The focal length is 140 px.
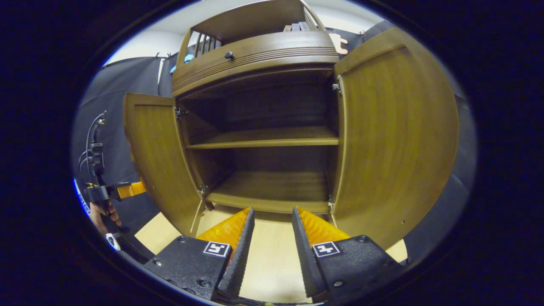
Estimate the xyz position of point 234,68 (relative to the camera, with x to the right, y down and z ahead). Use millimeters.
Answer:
(-106, -276, 295)

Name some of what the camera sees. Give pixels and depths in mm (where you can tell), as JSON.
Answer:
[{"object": "brown wooden shoe cabinet", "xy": [255, 51]}, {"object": "small knob", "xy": [229, 55], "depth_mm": 267}]

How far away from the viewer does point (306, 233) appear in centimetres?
9.1

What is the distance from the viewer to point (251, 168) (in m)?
0.849

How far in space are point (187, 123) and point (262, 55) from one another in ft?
1.311

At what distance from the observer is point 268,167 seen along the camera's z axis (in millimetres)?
819

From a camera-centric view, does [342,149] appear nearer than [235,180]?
Yes

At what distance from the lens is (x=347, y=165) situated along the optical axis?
303 mm

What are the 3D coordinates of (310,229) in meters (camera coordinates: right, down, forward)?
(0.031, 0.069, 0.095)

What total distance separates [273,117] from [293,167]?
33.9 centimetres

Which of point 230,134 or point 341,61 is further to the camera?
point 230,134

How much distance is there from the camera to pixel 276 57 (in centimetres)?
26.2

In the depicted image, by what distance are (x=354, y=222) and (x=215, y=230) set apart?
0.302 meters

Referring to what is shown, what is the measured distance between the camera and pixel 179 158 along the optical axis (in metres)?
0.422

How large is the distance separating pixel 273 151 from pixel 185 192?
51.3 centimetres

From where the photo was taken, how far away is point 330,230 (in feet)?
0.290

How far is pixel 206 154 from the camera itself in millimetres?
598

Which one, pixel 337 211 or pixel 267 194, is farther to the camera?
pixel 267 194
